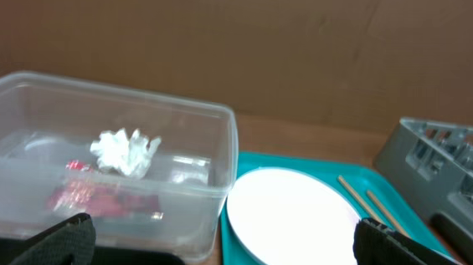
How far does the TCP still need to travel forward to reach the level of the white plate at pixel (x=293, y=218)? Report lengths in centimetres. 21.0 centimetres from the fingertips.
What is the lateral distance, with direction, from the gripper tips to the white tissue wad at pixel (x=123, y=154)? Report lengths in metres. Estimate: 0.135 metres to the left.
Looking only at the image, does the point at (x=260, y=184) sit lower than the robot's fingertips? No.
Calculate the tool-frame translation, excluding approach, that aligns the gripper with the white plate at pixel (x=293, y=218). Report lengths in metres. It's 0.092 metres to the right and 0.195 metres down in the gripper's frame.
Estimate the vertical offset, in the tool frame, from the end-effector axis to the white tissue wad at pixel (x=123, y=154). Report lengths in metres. It's 0.110 metres down in the gripper's frame.
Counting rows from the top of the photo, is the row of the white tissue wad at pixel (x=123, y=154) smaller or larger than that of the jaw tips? The row number is smaller for the white tissue wad at pixel (x=123, y=154).
